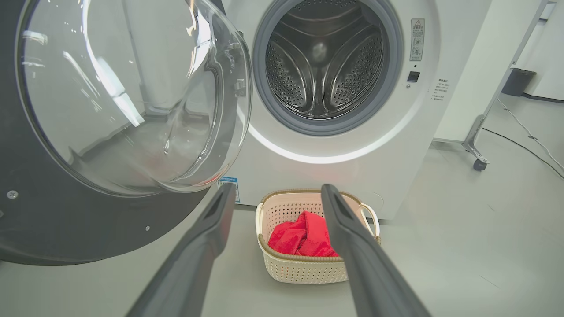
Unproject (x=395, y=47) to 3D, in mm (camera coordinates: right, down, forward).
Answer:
(225, -211, 421)

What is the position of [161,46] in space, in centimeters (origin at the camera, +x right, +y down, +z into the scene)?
(-12.8, -11.6, 22.8)

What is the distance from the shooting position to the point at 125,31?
19.5cm

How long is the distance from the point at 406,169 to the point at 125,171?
0.58 meters

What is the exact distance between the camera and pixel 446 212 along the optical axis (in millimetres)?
745

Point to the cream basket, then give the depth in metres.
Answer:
[304,270], 0.421 metres

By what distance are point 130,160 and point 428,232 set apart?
0.79 metres

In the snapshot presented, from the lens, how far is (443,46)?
39.8 centimetres

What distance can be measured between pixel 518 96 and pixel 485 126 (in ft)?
5.16

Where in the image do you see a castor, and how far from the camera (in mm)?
[478, 164], 995 mm

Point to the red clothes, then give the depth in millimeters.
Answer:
(304, 238), 505 millimeters

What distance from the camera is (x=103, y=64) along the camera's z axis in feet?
0.61

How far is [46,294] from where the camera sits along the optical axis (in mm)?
442

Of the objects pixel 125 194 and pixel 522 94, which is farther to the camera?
pixel 522 94

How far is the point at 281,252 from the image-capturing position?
1.636 feet

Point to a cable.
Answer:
(535, 154)

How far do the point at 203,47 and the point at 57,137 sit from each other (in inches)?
7.04

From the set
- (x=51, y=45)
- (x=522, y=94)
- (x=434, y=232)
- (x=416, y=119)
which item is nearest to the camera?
(x=51, y=45)

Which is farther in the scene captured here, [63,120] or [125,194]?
[125,194]

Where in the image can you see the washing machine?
[379, 145]

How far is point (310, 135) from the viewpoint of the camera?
1.821 feet

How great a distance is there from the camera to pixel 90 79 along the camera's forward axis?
7.05 inches
